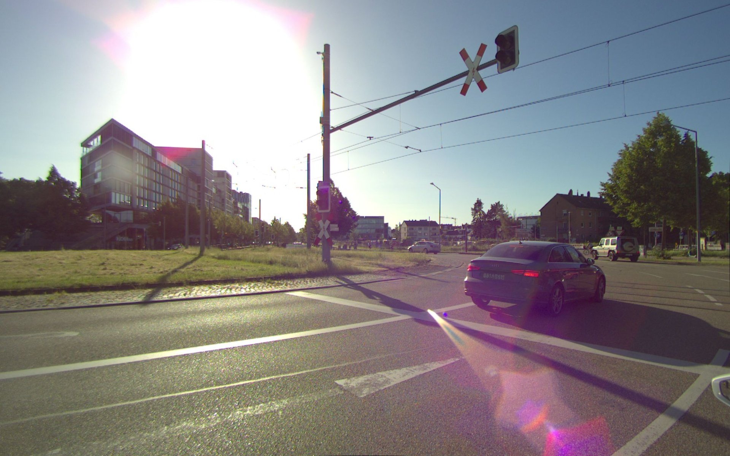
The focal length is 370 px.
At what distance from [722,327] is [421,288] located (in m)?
6.07

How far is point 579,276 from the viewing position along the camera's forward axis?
26.3ft

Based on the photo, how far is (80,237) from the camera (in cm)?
7822

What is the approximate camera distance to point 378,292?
9.47 metres

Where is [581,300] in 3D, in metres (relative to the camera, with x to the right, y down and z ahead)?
(4.89, 1.54, 8.55)

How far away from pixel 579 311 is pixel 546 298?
0.93 m

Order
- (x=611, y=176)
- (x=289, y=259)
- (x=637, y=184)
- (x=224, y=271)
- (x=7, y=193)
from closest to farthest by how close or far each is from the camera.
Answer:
(x=224, y=271), (x=289, y=259), (x=637, y=184), (x=611, y=176), (x=7, y=193)

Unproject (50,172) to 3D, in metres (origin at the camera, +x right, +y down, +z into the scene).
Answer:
(-48.10, -8.52, 56.77)

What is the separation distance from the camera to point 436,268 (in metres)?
15.9

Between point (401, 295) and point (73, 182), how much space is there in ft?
219

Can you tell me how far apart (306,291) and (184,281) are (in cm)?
366

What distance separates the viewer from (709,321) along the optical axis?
6.65m

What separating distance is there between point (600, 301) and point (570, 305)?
115 centimetres

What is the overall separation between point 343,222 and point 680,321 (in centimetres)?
7262

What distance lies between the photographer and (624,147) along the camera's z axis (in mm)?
34770

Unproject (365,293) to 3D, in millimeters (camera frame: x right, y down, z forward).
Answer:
(-54, 1516, 9427)

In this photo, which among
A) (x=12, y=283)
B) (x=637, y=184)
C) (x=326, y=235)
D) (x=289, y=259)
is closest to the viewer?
(x=12, y=283)

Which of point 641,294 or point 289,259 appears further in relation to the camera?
point 289,259

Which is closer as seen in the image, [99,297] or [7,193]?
[99,297]

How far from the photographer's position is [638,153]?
105ft

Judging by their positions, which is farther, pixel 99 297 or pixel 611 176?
pixel 611 176

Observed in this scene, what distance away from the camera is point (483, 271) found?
6.96 m

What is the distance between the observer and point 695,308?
7.80 m
